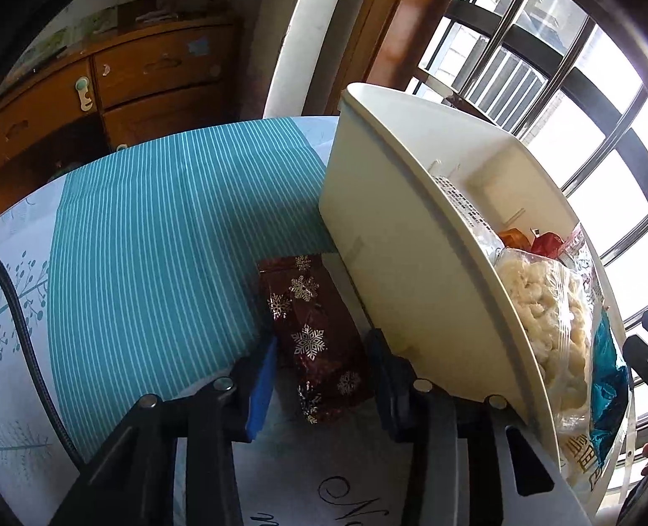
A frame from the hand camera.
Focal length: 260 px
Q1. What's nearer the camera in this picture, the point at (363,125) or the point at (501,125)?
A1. The point at (363,125) is closest.

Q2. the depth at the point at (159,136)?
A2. Approximately 502 millimetres.

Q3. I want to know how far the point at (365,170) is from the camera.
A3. Maybe 109 millimetres.

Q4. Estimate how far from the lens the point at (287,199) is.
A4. The depth is 171 millimetres.

